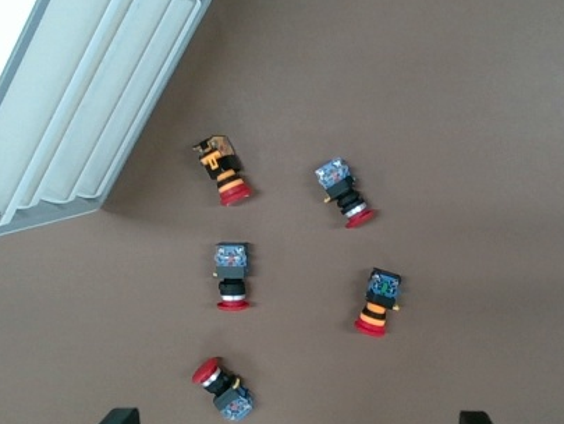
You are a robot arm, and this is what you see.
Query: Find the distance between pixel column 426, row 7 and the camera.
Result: 60 centimeters.
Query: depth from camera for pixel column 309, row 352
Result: 66 centimeters.
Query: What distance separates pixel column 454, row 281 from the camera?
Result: 63 centimeters.
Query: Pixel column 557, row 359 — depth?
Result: 63 centimeters.
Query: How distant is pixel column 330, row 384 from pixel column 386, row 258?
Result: 17 centimeters.
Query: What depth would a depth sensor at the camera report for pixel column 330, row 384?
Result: 66 centimeters.
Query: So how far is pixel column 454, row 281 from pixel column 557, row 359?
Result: 17 centimeters.
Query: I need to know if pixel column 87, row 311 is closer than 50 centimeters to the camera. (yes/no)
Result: No.
